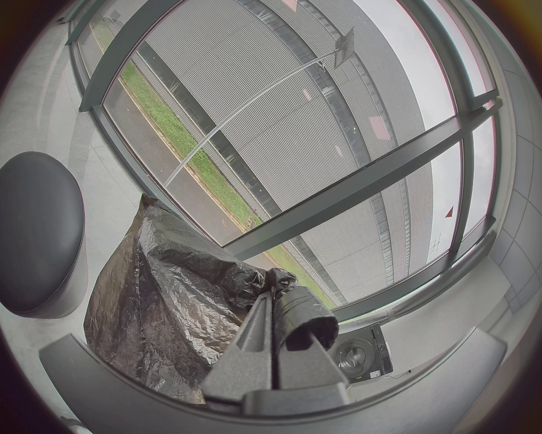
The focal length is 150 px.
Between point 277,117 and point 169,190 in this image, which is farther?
point 169,190

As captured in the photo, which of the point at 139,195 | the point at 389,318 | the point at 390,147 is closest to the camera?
the point at 390,147

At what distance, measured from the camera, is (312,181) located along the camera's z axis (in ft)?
2.400

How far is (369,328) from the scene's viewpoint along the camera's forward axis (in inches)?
47.29

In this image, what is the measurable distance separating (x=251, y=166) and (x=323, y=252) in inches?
28.16

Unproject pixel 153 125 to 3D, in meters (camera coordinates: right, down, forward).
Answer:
(-0.668, -0.521, 0.604)

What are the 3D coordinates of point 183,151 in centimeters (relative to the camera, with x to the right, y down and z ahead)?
(-46.7, -35.1, 67.5)

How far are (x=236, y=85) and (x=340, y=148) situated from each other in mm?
558

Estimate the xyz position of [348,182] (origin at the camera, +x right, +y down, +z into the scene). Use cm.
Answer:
(37.9, -17.1, 65.7)

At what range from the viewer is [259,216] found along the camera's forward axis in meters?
0.861

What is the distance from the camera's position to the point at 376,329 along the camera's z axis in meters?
1.178

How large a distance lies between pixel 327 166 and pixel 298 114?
0.282 meters

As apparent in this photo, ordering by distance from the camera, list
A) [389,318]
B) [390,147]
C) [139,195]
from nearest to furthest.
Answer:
[390,147] < [139,195] < [389,318]

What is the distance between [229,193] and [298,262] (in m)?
0.663

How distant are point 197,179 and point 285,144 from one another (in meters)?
0.514

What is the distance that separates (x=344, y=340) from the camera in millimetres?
1250

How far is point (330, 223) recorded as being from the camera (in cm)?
83.4

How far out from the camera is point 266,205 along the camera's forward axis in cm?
82.2

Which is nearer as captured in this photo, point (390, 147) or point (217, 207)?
point (390, 147)

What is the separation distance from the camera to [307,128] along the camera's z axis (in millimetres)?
591

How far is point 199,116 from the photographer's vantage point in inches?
23.24

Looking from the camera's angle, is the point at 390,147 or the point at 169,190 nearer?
the point at 390,147

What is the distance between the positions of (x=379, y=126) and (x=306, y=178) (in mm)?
441
